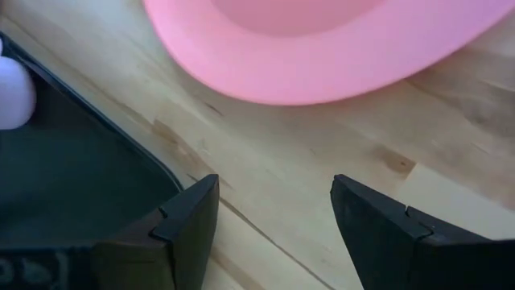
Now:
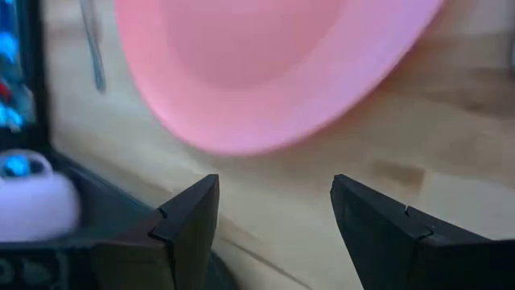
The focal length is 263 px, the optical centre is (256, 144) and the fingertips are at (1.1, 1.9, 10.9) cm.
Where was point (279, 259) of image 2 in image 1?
[253, 214]
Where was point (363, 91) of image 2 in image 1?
[391, 79]
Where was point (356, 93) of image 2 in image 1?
[383, 80]
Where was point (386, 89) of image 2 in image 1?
[410, 82]
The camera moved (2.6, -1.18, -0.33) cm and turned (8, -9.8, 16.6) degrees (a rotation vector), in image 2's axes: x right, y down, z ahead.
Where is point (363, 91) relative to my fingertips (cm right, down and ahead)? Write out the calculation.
Match in image 1: (391, 79)
Lens distortion: small
With the camera's turn undone = (391, 79) rotated by (-8, 9.8, -16.6) degrees = (425, 67)
Disparity in x = 425 - 363 = 62 px
Pixels from centre = 425 - 256 = 169 px
Depth = (focal length * move right - pixels from centre * move ahead) / disparity = (263 * 2.6 - 169 * (-0.33)) / 62 = (683.8 - (-55.77)) / 62 = 739.57 / 62 = 11.9 cm
Right of the camera = (x - centre x) * depth / focal length = (363 - 256) * 11.9 / 263 = 4.8 cm
Down from the camera = (y - centre y) * depth / focal length = (91 - 144) * 11.9 / 263 = -2.4 cm
From the fingertips = (right, down, depth) - fingertips = (4.8, -2.4, 11.9) - (1.1, 1.9, 10.9) = (3.7, -4.3, 1.0) cm
Is that point where the fingertips would close? no
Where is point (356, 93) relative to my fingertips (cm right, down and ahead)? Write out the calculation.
Match in image 1: (383, 80)
Lens distortion: small
With the camera's turn undone = (383, 80) rotated by (-8, 9.8, -16.6) degrees = (417, 71)
Disparity in x = 417 - 356 = 61 px
Pixels from centre = 417 - 256 = 161 px
Depth = (focal length * move right - pixels from centre * move ahead) / disparity = (263 * 2.6 - 161 * (-0.33)) / 61 = (683.8 - (-53.13)) / 61 = 736.93 / 61 = 12.1 cm
Right of the camera = (x - centre x) * depth / focal length = (356 - 256) * 12.1 / 263 = 4.6 cm
Down from the camera = (y - centre y) * depth / focal length = (93 - 144) * 12.1 / 263 = -2.3 cm
From the fingertips = (right, down, depth) - fingertips = (4.6, -2.3, 12.1) - (1.1, 1.9, 10.9) = (3.5, -4.2, 1.2) cm
Is that point where the fingertips would close? no
